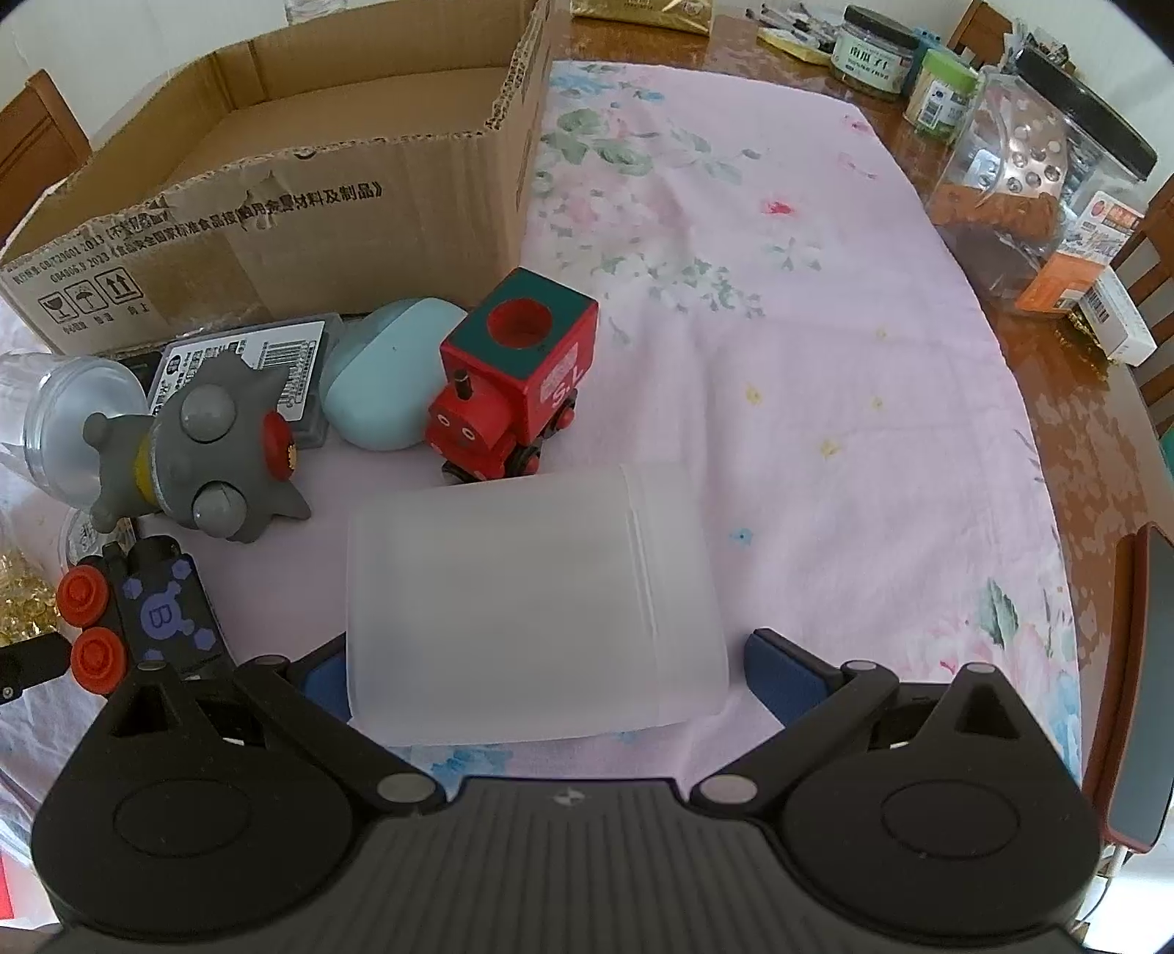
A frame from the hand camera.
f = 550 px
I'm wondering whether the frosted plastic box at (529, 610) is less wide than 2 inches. No.
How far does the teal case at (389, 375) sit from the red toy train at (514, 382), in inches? 2.1 inches.
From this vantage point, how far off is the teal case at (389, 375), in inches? 6.3 inches.
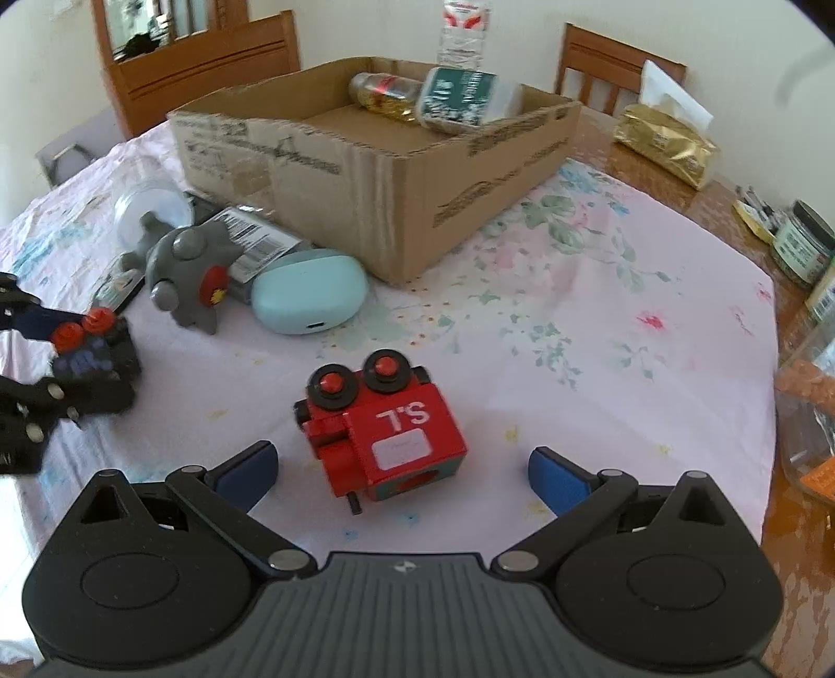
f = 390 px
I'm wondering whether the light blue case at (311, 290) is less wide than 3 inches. Yes.
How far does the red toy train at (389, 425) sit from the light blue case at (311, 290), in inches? 3.3 inches.
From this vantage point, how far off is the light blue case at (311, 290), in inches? 7.0 inches.
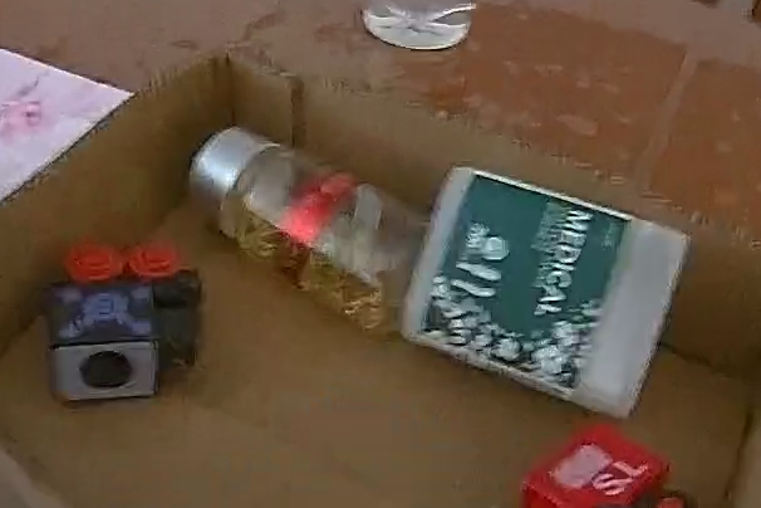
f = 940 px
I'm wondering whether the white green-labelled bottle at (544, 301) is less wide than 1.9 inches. No.
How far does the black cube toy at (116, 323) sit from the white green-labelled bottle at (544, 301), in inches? 5.3 inches.
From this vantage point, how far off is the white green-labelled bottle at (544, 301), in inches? 11.4 inches.
